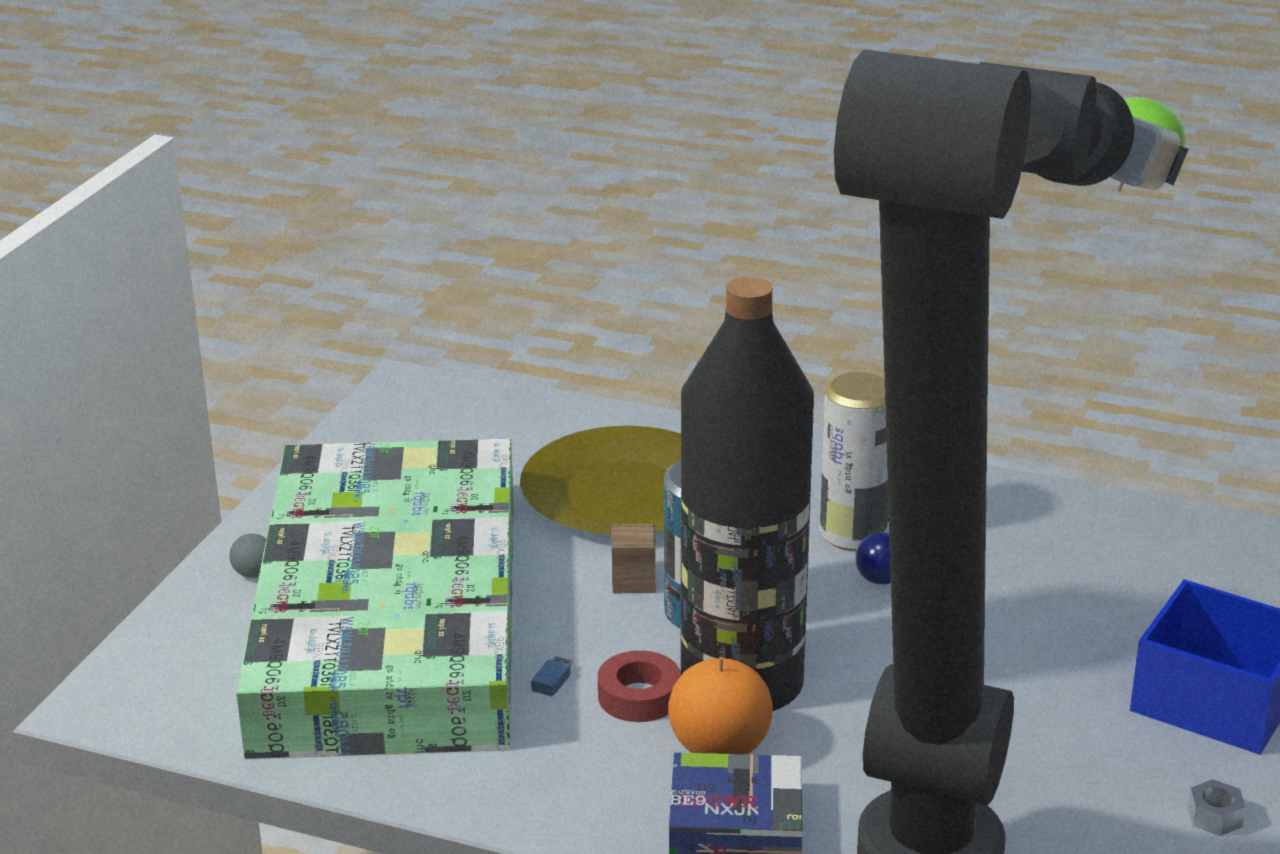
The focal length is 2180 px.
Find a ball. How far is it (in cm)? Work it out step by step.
Position in the image: (874, 558)
Edge pixels: (871, 534), (873, 582)
Apparent span = √((873 − 871)² + (582 − 534)²) = 48 px
Physical span ≈ 3.6 cm
Distance = focal length × physical span ÷ apparent span = 2180 × 3.6 ÷ 48 = 163.5 cm
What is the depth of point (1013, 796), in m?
1.440
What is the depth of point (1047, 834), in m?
1.407
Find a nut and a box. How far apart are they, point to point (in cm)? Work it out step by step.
Nut: pixel (1216, 807), depth ≈ 140.3 cm
Box: pixel (735, 804), depth ≈ 139.3 cm
Gap across the image ≈ 31.0 cm
Depth gap = 140.3 − 139.3 = 1.0 cm
Total distance = √(gap across the image² + depth gap²) = √(31.0² + 1.0²) = 31.0 cm
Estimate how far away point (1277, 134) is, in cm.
437.6
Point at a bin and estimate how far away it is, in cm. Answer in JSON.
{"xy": [1207, 683], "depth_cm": 147.3}
